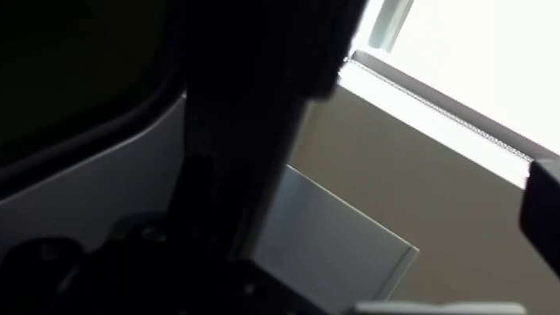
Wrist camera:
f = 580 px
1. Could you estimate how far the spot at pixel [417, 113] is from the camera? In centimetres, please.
74.5 cm
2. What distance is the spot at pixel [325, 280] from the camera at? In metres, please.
0.323 m
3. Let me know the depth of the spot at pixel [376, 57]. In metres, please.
0.788 m
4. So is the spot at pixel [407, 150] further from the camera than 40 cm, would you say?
Yep
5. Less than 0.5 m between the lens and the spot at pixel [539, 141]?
Nope
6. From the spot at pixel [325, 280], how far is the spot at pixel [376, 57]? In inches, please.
20.4 in
